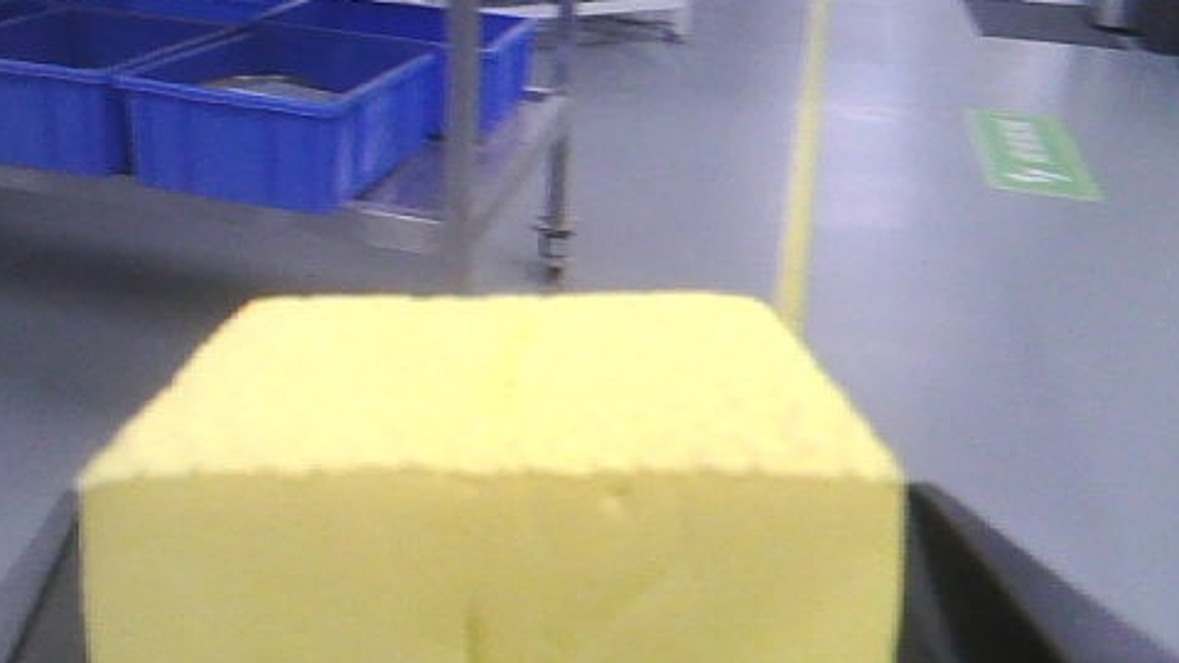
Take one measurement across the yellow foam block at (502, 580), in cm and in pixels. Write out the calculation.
Actual size ~ 5.3 cm
Endpoints: (84, 580), (902, 580)
Size in the image = 902 - 84 = 818 px
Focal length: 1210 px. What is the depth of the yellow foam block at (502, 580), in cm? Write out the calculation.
Distance from the camera = focal length * actual size / size in the image = 1210 * 5.3 / 818 = 7.8 cm
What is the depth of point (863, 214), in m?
2.832
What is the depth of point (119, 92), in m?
1.780
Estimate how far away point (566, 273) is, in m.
2.536
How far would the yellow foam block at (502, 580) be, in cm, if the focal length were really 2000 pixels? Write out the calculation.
Distance from the camera = focal length * actual size / size in the image = 2000 * 5.3 / 818 = 13.0 cm
